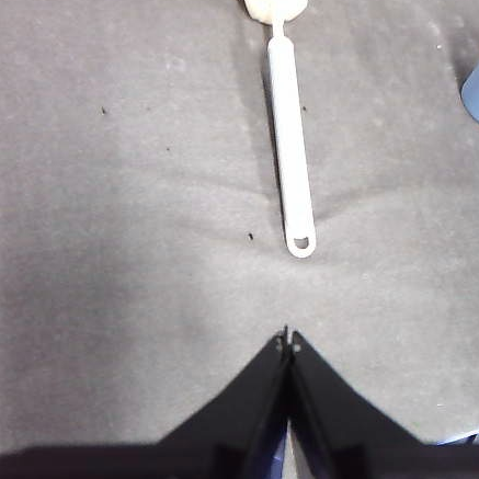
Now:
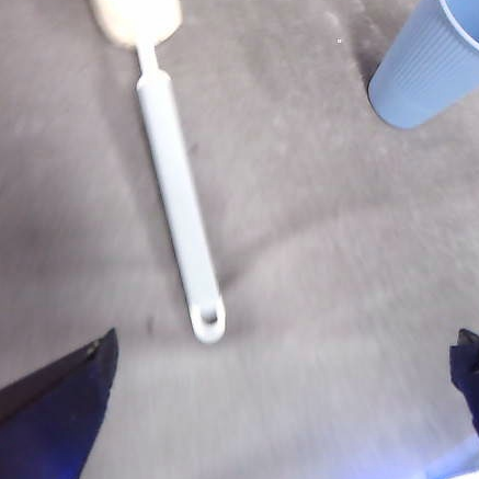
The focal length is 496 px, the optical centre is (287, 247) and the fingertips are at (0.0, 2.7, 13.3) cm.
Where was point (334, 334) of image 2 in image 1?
[408, 283]
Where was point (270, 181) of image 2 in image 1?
[365, 147]
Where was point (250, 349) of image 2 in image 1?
[333, 276]
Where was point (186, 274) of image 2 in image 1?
[288, 201]
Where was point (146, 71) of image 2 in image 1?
[275, 36]
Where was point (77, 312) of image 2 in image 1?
[195, 212]
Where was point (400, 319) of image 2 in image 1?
[472, 286]
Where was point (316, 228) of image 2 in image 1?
[402, 193]
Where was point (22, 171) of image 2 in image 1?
[166, 98]
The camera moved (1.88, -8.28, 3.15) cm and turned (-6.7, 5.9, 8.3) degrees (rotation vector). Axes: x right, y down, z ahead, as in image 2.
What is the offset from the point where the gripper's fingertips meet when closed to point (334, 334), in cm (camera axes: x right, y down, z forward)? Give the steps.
In image 1: (408, 283)
Lens distortion: small
With the camera's turn undone = (408, 283) rotated by (6.7, -5.9, -8.3) degrees = (355, 211)
Parallax in y = 211 - 334 = -123 px
Pixels from centre = 211 - 247 = -36 px
Depth = (focal length * move down - pixels from centre * move ahead) / parallax = (496 * (-8.28) - (-36) * 3.15) / (-123) = (-4106.88 - (-113.4)) / (-123) = -3993.48 / (-123) = 32.5 cm
Right of the camera = (x - centre x) * depth / focal length = (334 - 287) * 32.5 / 496 = 3.1 cm
Down from the camera = (y - centre y) * depth / focal length = (334 - 247) * 32.5 / 496 = 5.7 cm
From the fingertips = (right, down, depth) - fingertips = (3.1, 5.7, 32.5) - (0.0, 2.7, 13.3) = (3.1, 3.0, 19.2) cm
Would the fingertips close on that exact spot? no
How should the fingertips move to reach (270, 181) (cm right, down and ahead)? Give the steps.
In image 1: (365, 147)
Lens distortion: small
With the camera's turn undone = (365, 147) rotated by (6.7, -5.9, -8.3) degrees = (295, 79)
Parallax in y = 79 - 181 = -102 px
Pixels from centre = 79 - 247 = -168 px
Depth = (focal length * move down - pixels from centre * move ahead) / parallax = (496 * (-8.28) - (-168) * 3.15) / (-102) = (-4106.88 - (-529.2)) / (-102) = -3577.68 / (-102) = 35.1 cm
Right of the camera = (x - centre x) * depth / focal length = (270 - 287) * 35.1 / 496 = -1.2 cm
Down from the camera = (y - centre y) * depth / focal length = (181 - 247) * 35.1 / 496 = -4.7 cm
From the fingertips = (right, down, depth) - fingertips = (-1.2, -4.7, 35.1) - (0.0, 2.7, 13.3) = (-1.2, -7.4, 21.8) cm
Would the fingertips close on that exact spot? no
